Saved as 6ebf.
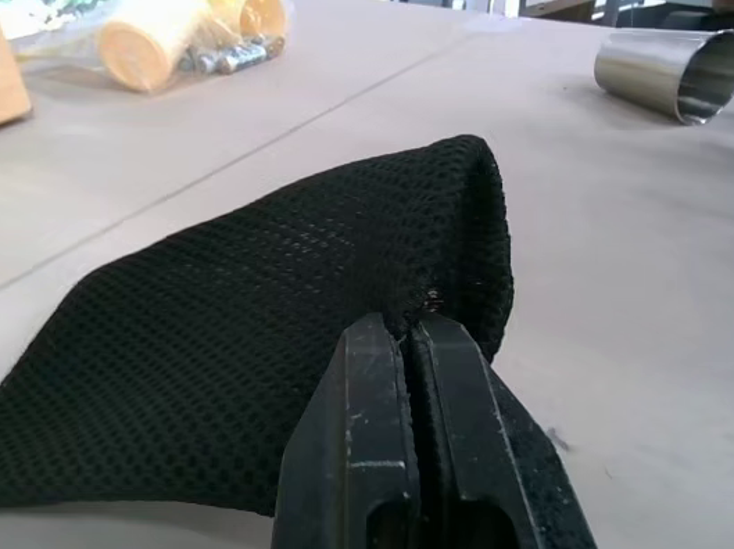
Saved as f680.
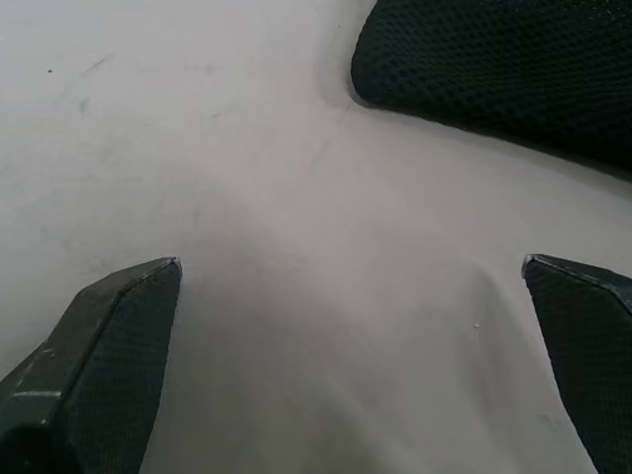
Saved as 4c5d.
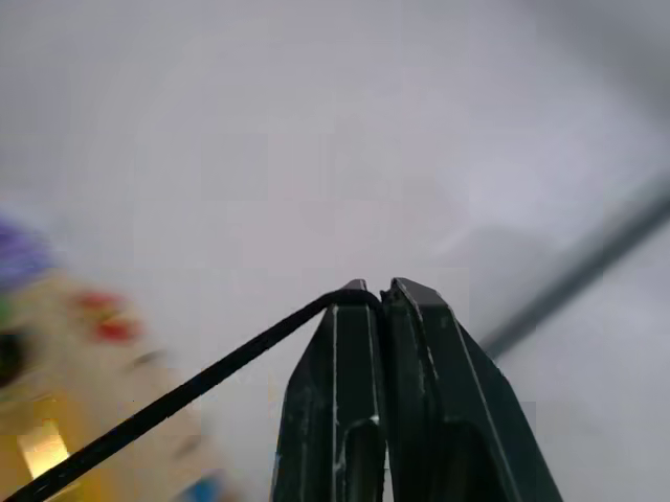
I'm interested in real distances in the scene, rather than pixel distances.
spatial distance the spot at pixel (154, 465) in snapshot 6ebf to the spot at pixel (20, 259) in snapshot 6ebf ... 6.8 inches
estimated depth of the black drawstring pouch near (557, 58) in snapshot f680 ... 5.6 inches
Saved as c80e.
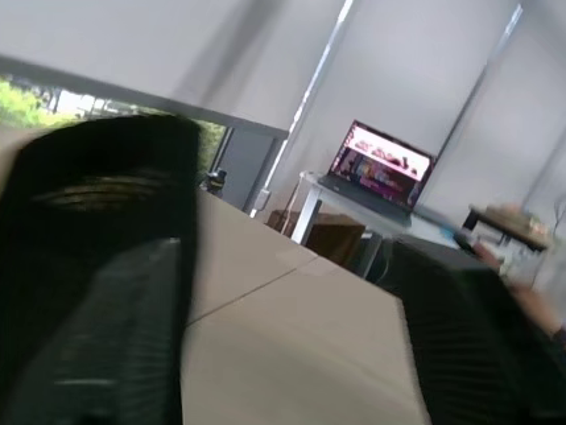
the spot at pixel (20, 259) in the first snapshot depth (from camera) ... 9.4 inches
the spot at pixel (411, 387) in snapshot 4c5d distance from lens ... 2.7 inches
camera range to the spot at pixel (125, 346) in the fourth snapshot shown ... 2.6 inches
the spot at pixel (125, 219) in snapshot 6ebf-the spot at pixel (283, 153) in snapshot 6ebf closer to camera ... the spot at pixel (125, 219) in snapshot 6ebf
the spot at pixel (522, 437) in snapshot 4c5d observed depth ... 2.4 inches
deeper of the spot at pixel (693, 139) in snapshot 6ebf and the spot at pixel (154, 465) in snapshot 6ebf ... the spot at pixel (693, 139) in snapshot 6ebf
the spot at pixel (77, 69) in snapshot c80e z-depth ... 39.0 inches
